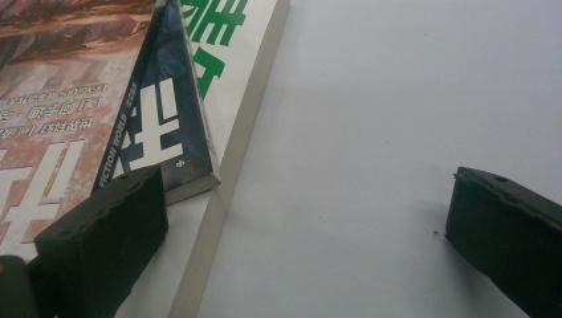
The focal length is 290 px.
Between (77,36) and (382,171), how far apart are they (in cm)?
15.4

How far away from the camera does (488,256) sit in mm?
71

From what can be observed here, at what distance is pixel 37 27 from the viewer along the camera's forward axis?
14.8 centimetres

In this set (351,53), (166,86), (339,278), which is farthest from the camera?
(351,53)

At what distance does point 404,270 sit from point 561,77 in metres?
0.11

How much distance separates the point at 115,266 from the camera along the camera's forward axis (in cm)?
6.0

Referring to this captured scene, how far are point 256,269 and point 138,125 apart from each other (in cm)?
7.0

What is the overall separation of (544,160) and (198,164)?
0.404 ft

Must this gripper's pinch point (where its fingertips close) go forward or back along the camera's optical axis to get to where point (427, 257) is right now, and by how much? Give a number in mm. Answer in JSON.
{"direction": "back", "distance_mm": 19}

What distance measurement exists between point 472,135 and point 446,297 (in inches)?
2.49

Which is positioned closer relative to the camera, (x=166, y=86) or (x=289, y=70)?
(x=166, y=86)

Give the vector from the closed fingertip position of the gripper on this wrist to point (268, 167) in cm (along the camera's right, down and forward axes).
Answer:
(-1.4, -0.3, 0.9)

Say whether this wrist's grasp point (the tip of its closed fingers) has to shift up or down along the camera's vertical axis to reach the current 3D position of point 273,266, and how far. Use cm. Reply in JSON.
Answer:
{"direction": "down", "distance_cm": 3.1}

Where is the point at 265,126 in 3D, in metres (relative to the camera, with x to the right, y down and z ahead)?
(-0.007, -0.015, 0.132)

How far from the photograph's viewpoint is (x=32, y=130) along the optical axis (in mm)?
108

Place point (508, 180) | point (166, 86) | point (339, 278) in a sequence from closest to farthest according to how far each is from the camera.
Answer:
point (508, 180) → point (339, 278) → point (166, 86)

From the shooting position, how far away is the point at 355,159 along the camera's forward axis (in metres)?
0.12

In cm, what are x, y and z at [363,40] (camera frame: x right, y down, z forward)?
(4.4, -6.2, 15.1)

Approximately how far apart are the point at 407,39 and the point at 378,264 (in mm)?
114

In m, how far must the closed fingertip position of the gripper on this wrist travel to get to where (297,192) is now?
0.007

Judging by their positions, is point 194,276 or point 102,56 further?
point 102,56

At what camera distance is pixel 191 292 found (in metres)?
0.09

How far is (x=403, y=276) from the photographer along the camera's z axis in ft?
0.30

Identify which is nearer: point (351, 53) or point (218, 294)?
point (218, 294)

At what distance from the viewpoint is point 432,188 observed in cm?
10.5

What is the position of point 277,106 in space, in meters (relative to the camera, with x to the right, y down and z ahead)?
(-0.001, -0.025, 0.137)

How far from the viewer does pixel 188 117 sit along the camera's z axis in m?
0.11
